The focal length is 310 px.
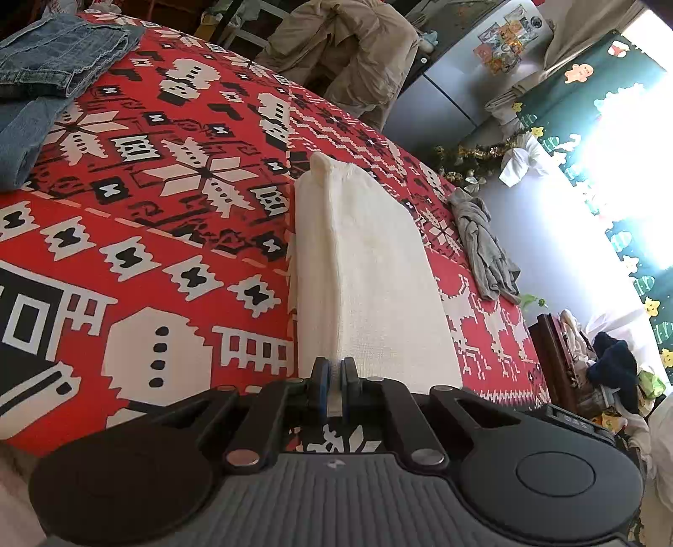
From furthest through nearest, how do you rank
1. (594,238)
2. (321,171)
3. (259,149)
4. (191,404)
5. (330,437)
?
1. (594,238)
2. (259,149)
3. (321,171)
4. (330,437)
5. (191,404)

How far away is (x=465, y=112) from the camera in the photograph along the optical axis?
4.739ft

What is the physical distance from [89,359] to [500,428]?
0.171 metres

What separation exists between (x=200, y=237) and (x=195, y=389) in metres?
0.103

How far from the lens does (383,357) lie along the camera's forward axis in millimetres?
189

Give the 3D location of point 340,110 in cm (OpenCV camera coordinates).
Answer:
(0.8, -33.8, 50.9)

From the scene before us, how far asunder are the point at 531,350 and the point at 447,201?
1.126ft

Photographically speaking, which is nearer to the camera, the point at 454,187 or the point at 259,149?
the point at 259,149

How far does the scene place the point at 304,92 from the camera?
17.96 inches

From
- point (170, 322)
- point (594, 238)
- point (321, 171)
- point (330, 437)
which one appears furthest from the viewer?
point (594, 238)

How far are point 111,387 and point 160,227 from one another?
0.107 meters

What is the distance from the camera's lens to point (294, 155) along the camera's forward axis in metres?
0.324

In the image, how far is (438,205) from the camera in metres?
0.551

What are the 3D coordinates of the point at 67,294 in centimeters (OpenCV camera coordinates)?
(-14.3, 0.0, 12.1)

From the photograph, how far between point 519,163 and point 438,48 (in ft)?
2.371

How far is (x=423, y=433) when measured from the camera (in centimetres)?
6.7

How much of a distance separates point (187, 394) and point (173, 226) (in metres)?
0.110

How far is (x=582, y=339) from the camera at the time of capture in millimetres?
802

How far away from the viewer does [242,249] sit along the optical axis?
215 millimetres

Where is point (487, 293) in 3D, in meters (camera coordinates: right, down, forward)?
(0.237, 0.000, 0.452)

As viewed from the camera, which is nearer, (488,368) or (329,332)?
(329,332)

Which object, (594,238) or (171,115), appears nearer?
(171,115)

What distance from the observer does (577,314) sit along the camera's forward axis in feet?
3.188
